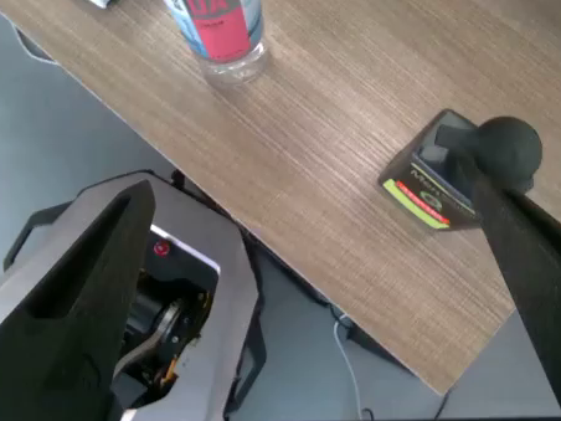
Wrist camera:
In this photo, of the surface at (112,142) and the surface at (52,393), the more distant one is the surface at (112,142).
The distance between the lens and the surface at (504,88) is 33.8 cm.
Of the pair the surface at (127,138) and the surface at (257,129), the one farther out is the surface at (127,138).
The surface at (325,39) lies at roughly 34.6 cm from the camera.
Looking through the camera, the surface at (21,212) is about 109.4 cm away.
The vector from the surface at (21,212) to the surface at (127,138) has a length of 35.3 cm.
